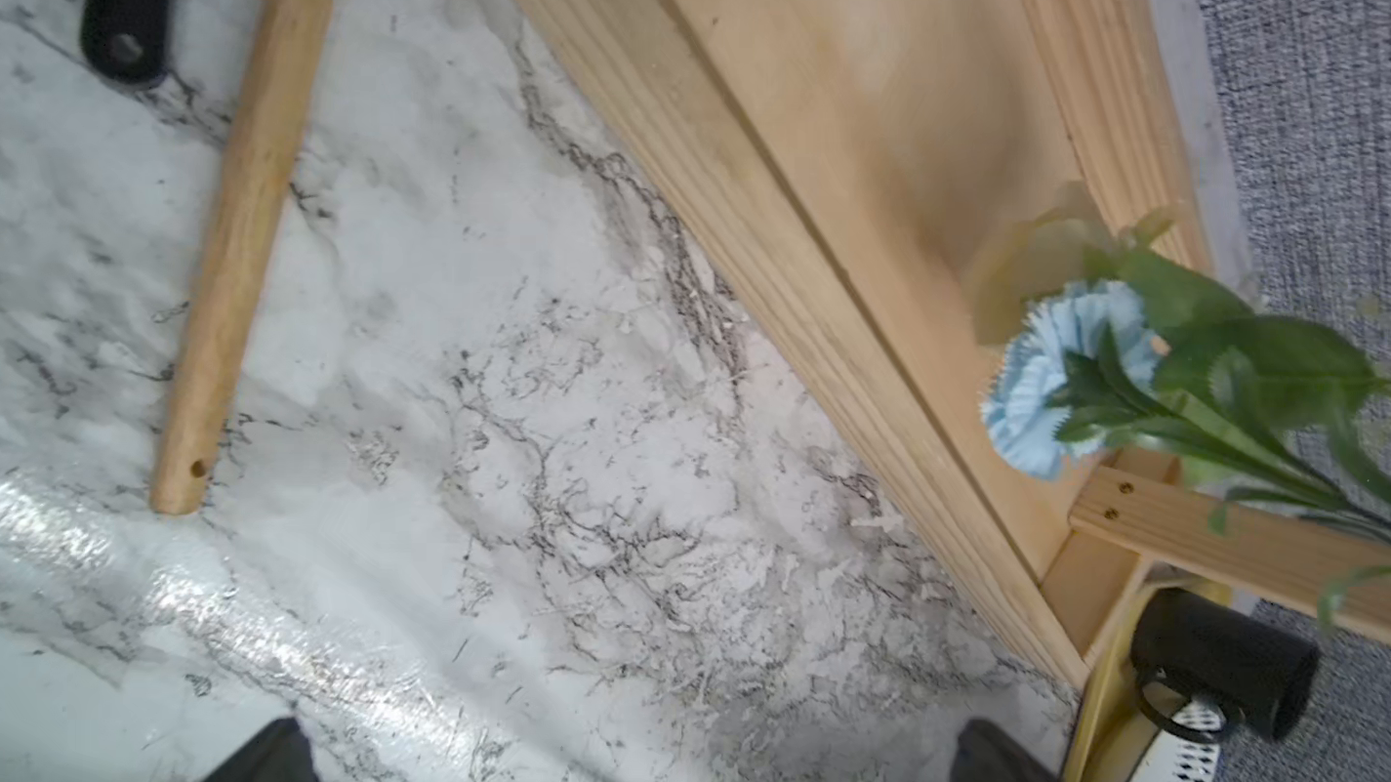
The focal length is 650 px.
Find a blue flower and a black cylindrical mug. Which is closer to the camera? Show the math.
Blue flower: at (1063, 329), depth ≈ 23.8 cm
Black cylindrical mug: at (1206, 650), depth ≈ 51.9 cm
Compare the depths: 23.8 < 51.9
Answer: blue flower
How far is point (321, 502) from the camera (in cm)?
22.5
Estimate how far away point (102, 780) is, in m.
0.212
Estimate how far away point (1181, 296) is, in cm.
22.1
